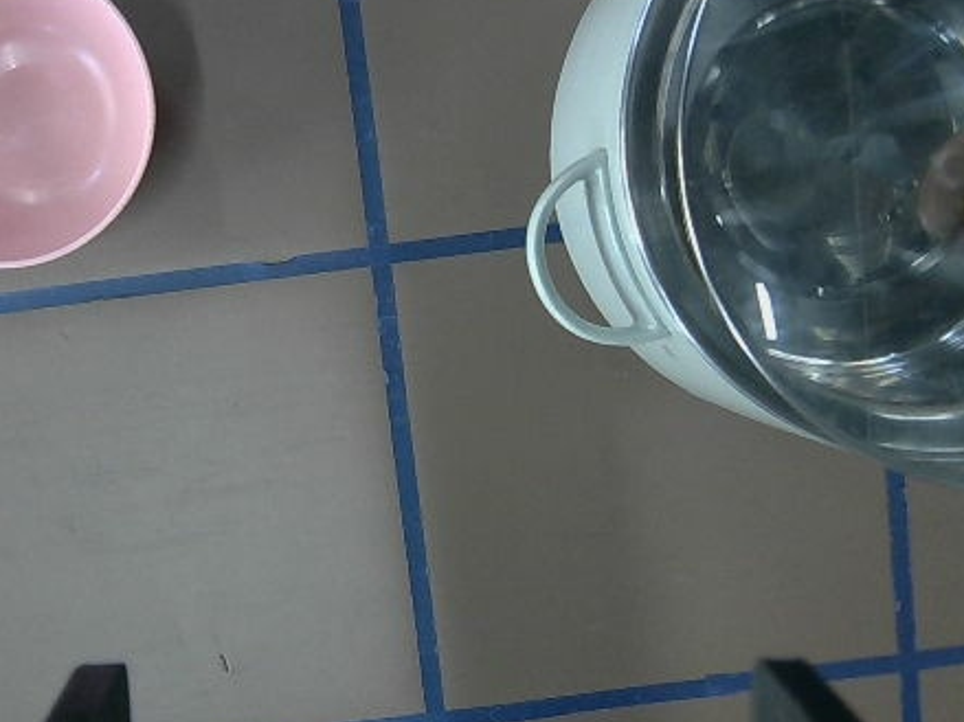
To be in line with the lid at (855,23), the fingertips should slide 20.4 cm right.
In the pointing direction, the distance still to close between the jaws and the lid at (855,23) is 29.5 cm.
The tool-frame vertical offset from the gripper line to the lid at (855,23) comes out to 15.6 cm up.
